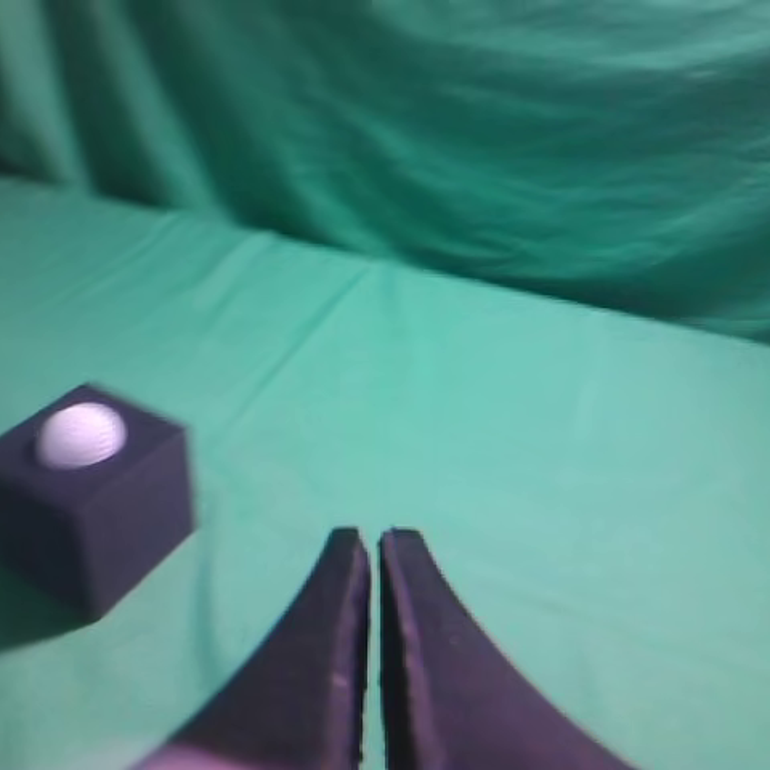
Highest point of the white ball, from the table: 9.6 cm
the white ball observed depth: 41.4 cm
